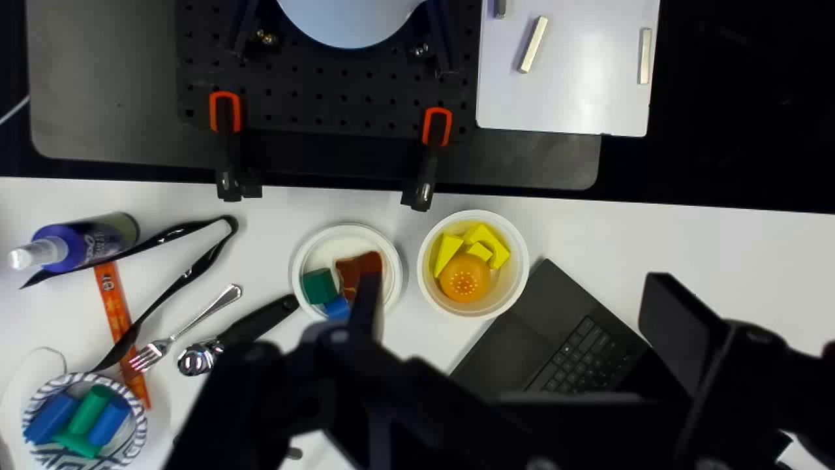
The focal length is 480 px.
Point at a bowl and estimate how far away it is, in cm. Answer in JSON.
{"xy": [509, 281], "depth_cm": 65.3}
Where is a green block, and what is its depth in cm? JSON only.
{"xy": [317, 281], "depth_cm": 64.8}
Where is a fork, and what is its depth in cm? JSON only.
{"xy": [152, 353], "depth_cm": 64.6}
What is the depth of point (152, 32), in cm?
59.7
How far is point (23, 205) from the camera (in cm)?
60.4
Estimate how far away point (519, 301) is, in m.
0.704
